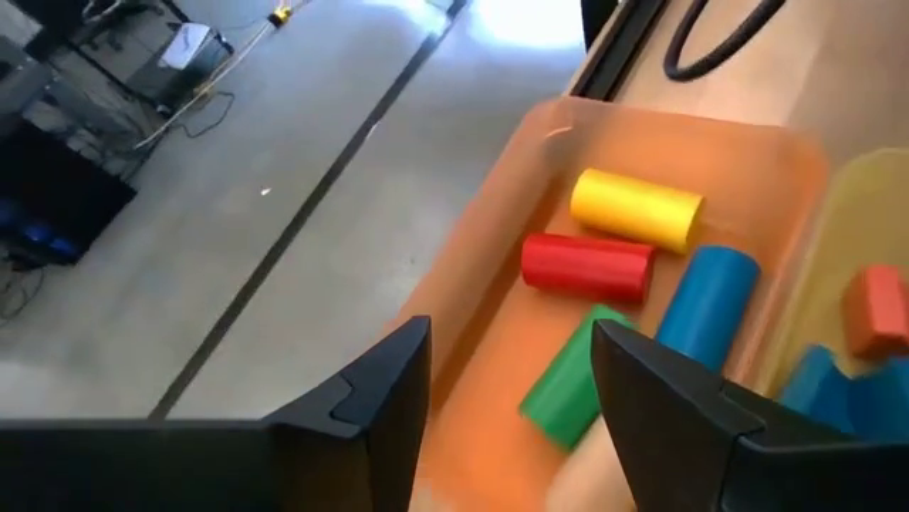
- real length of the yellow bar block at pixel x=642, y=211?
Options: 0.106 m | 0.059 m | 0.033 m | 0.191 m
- 0.059 m
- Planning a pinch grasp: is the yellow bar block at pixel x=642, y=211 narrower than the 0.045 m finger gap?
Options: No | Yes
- Yes
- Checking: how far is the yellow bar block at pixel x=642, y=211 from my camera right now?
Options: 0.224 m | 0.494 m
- 0.224 m
